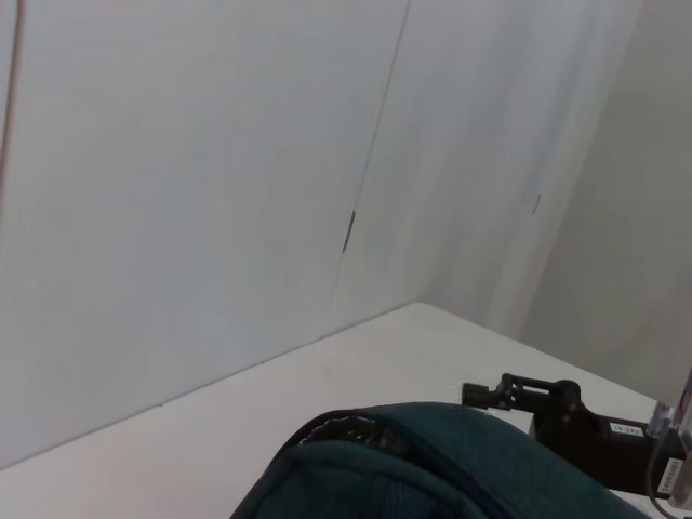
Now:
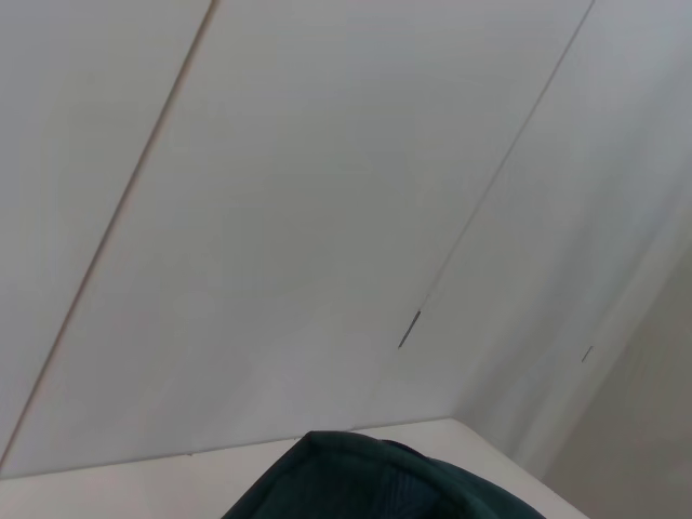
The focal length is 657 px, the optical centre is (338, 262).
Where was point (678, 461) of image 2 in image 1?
[642, 282]
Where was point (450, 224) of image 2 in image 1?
[360, 120]
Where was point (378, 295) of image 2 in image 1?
[307, 209]
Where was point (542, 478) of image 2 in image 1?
[521, 329]
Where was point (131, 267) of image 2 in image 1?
[34, 252]
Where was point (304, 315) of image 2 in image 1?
[235, 248]
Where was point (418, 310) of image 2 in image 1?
[353, 212]
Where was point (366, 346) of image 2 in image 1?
[309, 260]
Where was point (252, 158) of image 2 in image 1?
[125, 110]
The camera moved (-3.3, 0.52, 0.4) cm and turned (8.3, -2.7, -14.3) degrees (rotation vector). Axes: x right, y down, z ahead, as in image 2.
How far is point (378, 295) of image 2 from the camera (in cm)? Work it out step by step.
Same point in image 1: (307, 209)
Lens distortion: small
Without the rotation = (307, 209) rotated by (-8.3, 2.7, 14.3) degrees = (340, 301)
Disparity in x = 340 - 378 = -38 px
Pixels from centre = 340 - 338 = 2 px
Depth = (focal length * move right - pixels from centre * move ahead) / disparity = (657 * (-3.3) - 2 * 0.4) / (-38) = (-2168.1 - 0.8) / (-38) = -2168.9 / (-38) = 57.1 cm
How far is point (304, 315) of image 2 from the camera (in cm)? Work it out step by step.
Same point in image 1: (235, 248)
Lens distortion: small
Without the rotation = (235, 248) rotated by (-8.3, 2.7, 14.3) degrees = (261, 321)
Disparity in x = 261 - 304 = -43 px
Pixels from centre = 261 - 338 = -77 px
Depth = (focal length * move right - pixels from centre * move ahead) / disparity = (657 * (-3.3) - (-77) * 0.4) / (-43) = (-2168.1 - (-30.8)) / (-43) = -2137.3 / (-43) = 49.7 cm
